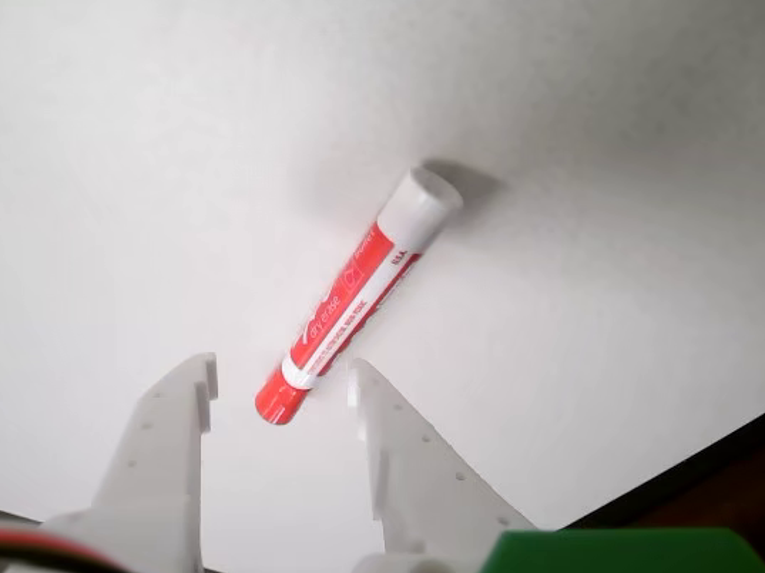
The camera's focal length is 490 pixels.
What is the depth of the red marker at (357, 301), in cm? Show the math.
Real size: about 1.7 cm
Endpoints: (334, 283), (373, 314)
Size in pixels = sqrt((373 - 334)^2 + (314 - 283)^2) = 50 px
Depth = focal length * real size / size in pixels = 490 * 1.7 / 50 = 16.7 cm
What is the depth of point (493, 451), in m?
0.239
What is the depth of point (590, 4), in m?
0.121
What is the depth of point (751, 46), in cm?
12.4
